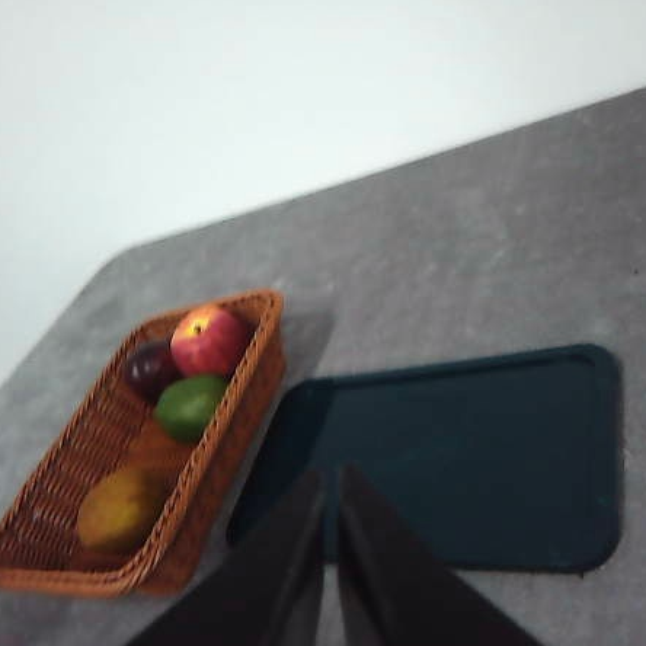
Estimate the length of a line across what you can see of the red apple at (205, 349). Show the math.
Actual size: about 6.2 cm
Opposite edges: (193, 374), (225, 310)
Size in pixels = sqrt((225 - 193)^2 + (374 - 310)^2) = 72 px
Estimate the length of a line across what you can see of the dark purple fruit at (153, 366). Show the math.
Actual size: about 5.1 cm
Opposite edges: (134, 389), (169, 348)
Size in pixels = sqrt((169 - 134)^2 + (389 - 348)^2) = 54 px
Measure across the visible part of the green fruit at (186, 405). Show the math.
Actual size: about 5.5 cm
Opposite edges: (171, 435), (202, 376)
Size in pixels = sqrt((202 - 171)^2 + (435 - 376)^2) = 67 px
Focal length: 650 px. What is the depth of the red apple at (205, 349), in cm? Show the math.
Distance = focal length * actual size / size in pixels = 650 * 6.2 / 72 = 56.0 cm
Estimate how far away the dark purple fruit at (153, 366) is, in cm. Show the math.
Distance = focal length * actual size / size in pixels = 650 * 5.1 / 54 = 61.4 cm
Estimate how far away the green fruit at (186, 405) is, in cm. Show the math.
Distance = focal length * actual size / size in pixels = 650 * 5.5 / 67 = 53.4 cm
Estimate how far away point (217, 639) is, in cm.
7.0
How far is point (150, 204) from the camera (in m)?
0.97
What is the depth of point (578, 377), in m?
0.43
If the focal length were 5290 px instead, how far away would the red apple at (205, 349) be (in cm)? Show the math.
Distance = focal length * actual size / size in pixels = 5290 * 6.2 / 72 = 455.5 cm
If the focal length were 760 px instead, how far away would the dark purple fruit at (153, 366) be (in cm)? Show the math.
Distance = focal length * actual size / size in pixels = 760 * 5.1 / 54 = 71.8 cm
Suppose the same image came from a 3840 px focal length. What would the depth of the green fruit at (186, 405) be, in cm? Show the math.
Distance = focal length * actual size / size in pixels = 3840 * 5.5 / 67 = 315.2 cm
